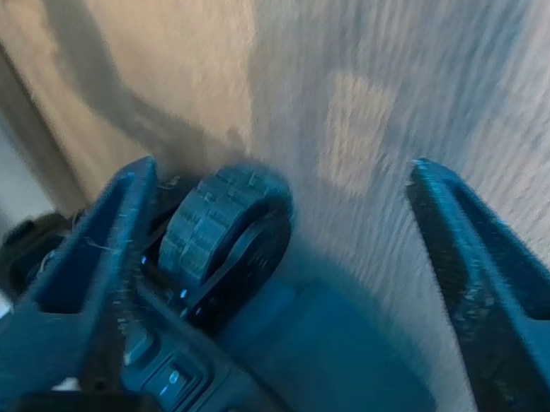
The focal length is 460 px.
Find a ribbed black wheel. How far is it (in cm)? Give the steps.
Pixel: (243, 194)
Edges: (159, 266), (272, 175)
Span in pixels = √((272 − 159)² + (266 − 175)²) = 145 px
Actual span ≈ 13.5 cm
Depth = focal length × actual span / span in pixels = 460 × 13.5 / 145 = 42.8 cm
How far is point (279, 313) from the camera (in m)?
0.414
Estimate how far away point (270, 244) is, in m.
0.430
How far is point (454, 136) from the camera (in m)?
0.277
